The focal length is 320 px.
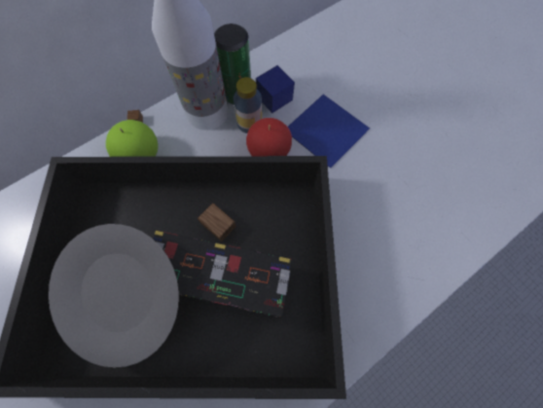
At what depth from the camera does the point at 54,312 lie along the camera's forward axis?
0.39 metres

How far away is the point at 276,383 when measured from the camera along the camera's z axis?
15.16 inches

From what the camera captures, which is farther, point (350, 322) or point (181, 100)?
point (181, 100)

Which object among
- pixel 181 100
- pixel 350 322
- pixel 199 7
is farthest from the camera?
pixel 181 100

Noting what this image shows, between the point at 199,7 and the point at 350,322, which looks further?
the point at 350,322

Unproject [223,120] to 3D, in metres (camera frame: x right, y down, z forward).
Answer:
(-0.085, -0.150, 0.554)

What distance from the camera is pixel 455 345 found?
123.5 centimetres

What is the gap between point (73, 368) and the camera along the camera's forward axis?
16.66 inches

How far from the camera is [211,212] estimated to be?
1.550ft

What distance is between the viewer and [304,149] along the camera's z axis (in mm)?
543

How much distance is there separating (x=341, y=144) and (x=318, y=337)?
0.31 m

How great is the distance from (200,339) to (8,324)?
0.753 ft

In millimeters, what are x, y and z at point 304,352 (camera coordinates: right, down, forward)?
(44, 199, 434)

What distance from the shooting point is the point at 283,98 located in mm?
552

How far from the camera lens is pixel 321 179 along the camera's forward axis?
44.2cm

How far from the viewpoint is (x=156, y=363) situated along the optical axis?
427 millimetres

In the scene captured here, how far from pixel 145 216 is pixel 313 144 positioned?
303mm

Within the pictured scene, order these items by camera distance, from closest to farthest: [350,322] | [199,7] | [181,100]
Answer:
1. [199,7]
2. [350,322]
3. [181,100]

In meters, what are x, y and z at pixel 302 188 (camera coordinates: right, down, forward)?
(0.050, -0.026, 0.515)

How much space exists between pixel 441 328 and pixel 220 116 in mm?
1211

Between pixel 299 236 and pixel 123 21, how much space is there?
637mm

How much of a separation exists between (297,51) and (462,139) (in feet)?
1.14
